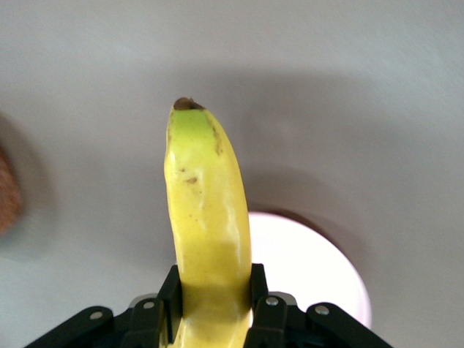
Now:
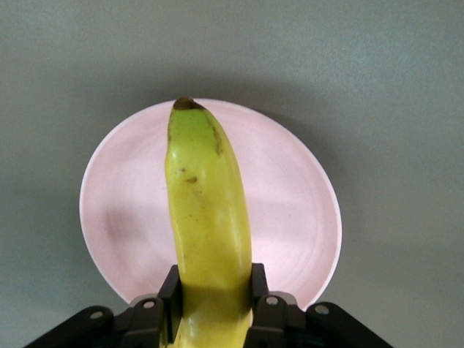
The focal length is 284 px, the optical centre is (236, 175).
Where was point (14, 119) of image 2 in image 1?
[135, 211]
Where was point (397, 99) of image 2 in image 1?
[414, 212]
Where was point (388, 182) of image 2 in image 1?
[412, 271]
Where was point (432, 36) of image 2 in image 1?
[438, 171]
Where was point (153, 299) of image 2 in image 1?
on the gripper
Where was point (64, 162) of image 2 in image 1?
[166, 240]
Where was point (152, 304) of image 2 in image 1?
on the gripper
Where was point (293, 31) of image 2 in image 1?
[329, 164]
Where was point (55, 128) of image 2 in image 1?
[161, 218]
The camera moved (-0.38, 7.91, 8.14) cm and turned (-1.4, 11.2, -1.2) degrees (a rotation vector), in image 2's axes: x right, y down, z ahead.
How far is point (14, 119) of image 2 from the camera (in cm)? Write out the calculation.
In image 1: (135, 211)
Lens distortion: small
Without the rotation = (135, 211) rotated by (1.4, -11.2, 1.2) degrees = (67, 204)
Shift in y = 204 - 119 = 85 px
Pixels from centre = 204 - 175 = 29 px
Depth = (focal length * move down - pixels from centre * move ahead) / shift = (284 * 7.91 - 29 * 8.14) / 85 = (2246.44 - 236.06) / 85 = 2010.38 / 85 = 23.7 cm
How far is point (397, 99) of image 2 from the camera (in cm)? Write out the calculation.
In image 1: (414, 212)
Lens distortion: small
Without the rotation = (414, 212) rotated by (1.4, -11.2, 1.2) degrees = (343, 205)
Shift in y = 205 - 99 = 106 px
Pixels from centre = 205 - 175 = 30 px
Depth = (focal length * move down - pixels from centre * move ahead) / shift = (284 * 7.91 - 30 * 8.14) / 106 = (2246.44 - 244.2) / 106 = 2002.24 / 106 = 18.9 cm
